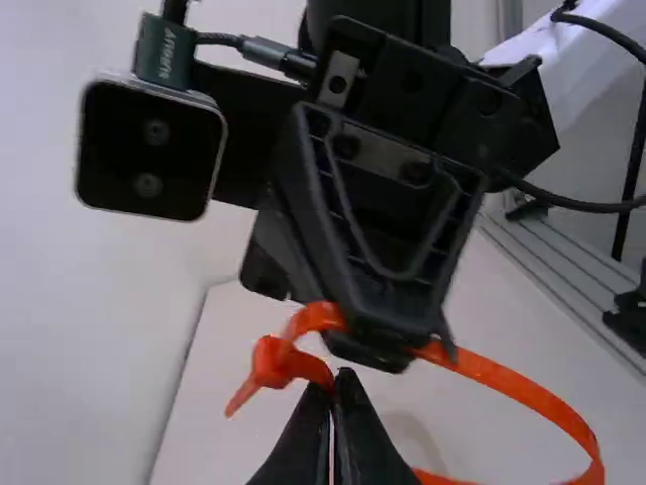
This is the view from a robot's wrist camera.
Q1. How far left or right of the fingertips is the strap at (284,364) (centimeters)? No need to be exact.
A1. Measured left/right from the fingertips, the strap at (284,364) sits 1 cm left.

